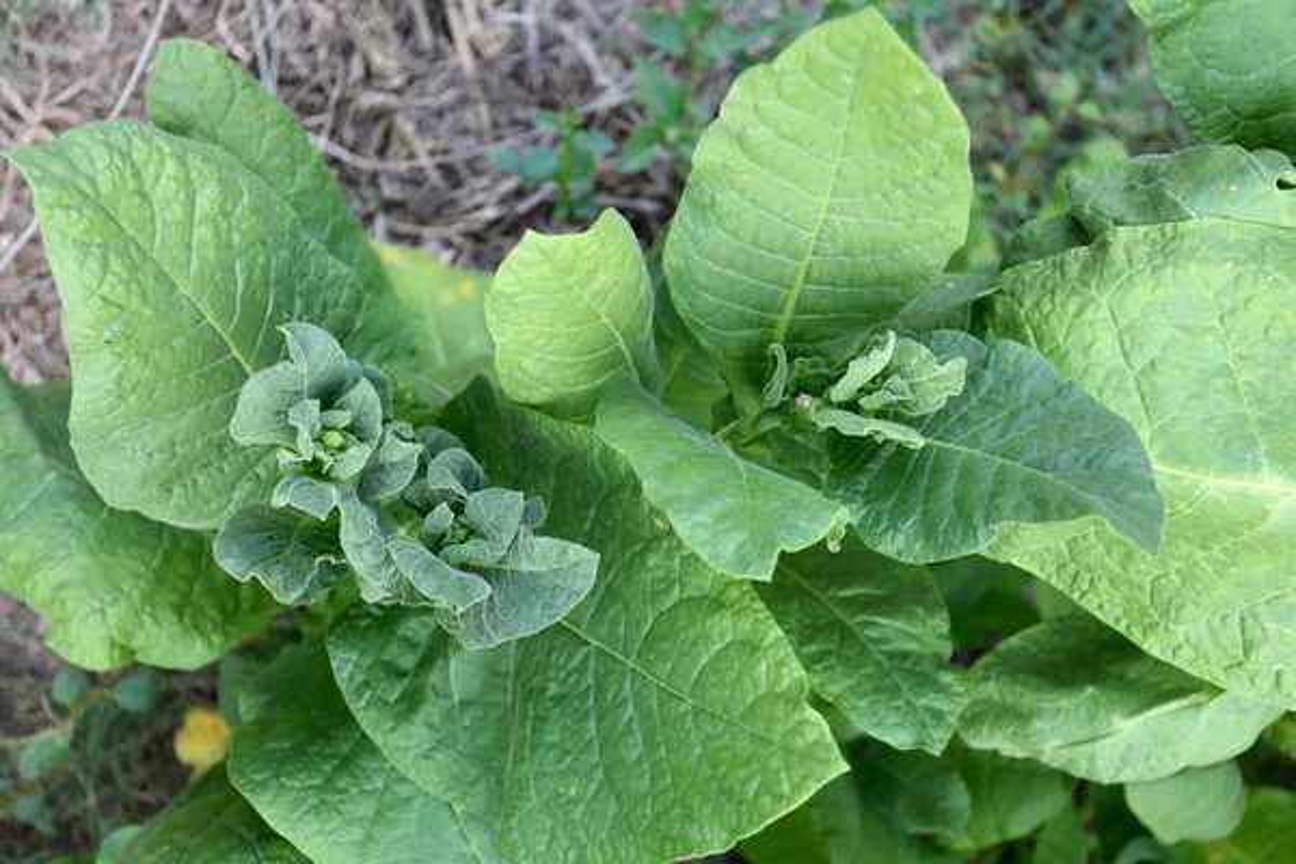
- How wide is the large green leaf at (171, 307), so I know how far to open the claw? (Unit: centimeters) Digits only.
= 17.3
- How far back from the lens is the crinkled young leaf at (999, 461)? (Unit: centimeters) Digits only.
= 77.1
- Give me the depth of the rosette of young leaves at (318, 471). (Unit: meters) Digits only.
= 0.788
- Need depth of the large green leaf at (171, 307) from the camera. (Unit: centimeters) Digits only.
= 81.3
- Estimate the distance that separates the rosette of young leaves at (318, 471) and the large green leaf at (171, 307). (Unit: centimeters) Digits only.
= 10.0
